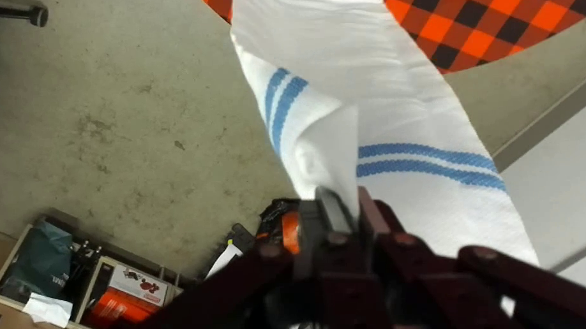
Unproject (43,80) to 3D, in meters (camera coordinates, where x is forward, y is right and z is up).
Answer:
(1.705, -0.949, 0.322)

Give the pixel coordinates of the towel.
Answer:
(317,19)

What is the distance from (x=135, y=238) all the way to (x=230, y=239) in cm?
48.2

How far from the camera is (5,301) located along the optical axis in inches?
66.41

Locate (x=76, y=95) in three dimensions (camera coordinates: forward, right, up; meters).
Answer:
(1.749, -0.839, 0.266)

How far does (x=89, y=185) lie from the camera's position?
6.637 feet

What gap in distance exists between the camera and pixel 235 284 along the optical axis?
10.7 cm

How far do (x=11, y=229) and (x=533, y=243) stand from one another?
2224 mm

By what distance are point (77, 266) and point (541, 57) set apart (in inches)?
79.90

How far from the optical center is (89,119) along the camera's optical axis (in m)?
1.814

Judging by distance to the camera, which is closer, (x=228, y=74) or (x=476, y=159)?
(x=476, y=159)

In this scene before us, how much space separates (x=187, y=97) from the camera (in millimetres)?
1764

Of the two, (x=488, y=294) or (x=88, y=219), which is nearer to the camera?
(x=488, y=294)

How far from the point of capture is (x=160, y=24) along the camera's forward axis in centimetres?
159.3

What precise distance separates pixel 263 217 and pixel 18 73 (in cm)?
115.4

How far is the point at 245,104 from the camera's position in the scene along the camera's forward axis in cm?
178.7

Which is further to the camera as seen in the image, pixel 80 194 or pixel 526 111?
pixel 80 194

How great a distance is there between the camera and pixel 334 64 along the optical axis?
0.231 m
